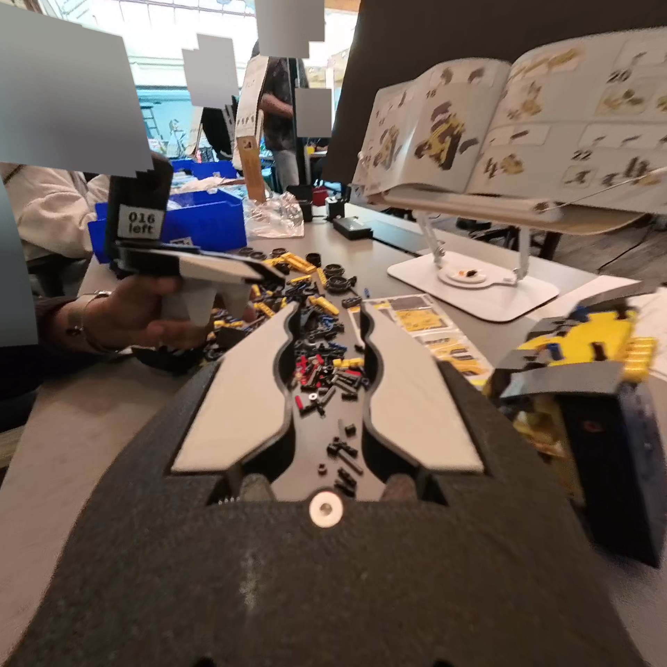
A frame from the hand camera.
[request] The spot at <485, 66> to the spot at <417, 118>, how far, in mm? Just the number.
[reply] 76
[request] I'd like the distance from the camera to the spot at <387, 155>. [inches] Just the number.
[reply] 15
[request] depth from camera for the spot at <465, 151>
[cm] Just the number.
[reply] 32
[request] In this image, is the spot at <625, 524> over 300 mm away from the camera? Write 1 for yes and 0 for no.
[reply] 0
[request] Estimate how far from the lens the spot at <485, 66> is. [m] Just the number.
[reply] 0.29
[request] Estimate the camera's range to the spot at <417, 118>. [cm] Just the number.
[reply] 33
